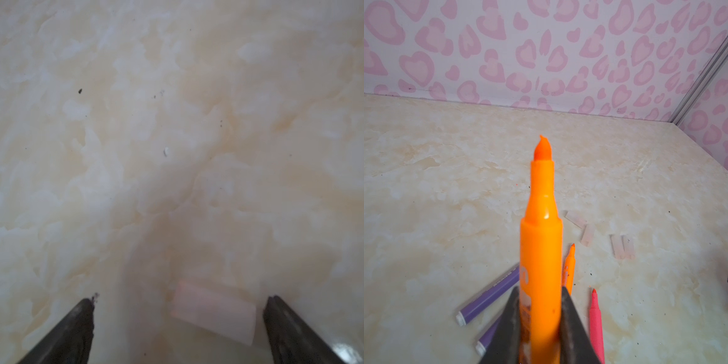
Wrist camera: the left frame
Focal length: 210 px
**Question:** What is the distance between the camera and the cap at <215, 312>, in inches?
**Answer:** 4.0 in

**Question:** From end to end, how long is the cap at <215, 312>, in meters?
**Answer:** 0.040 m

